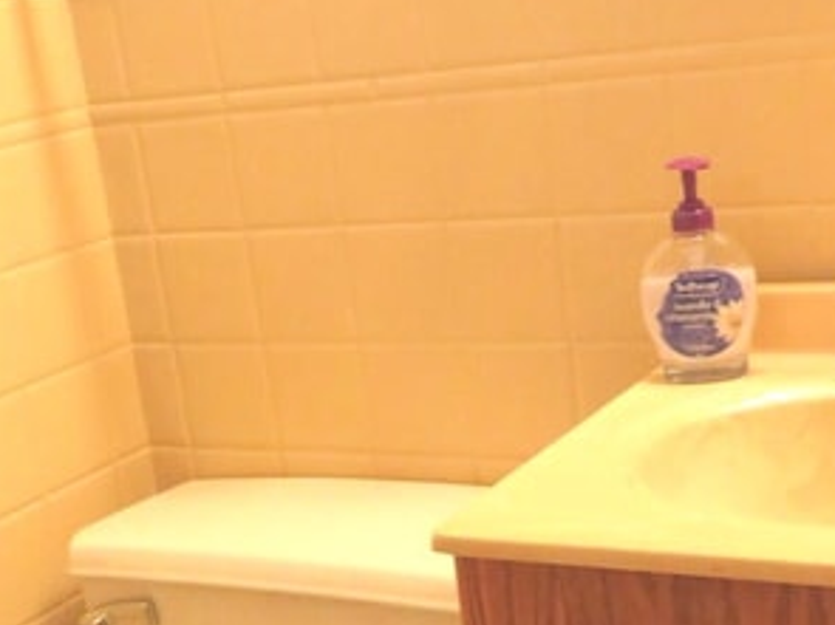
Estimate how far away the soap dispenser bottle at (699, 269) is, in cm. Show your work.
Opposite edges: (699, 158), (699, 381)
True size ≈ 18.0 cm
Size in pixels = 381 - 158 = 223 px
Focal length ≈ 1640 px
Distance from the camera = focal length · true size / size in pixels = 1640 · 18.0 / 223 = 132.4 cm
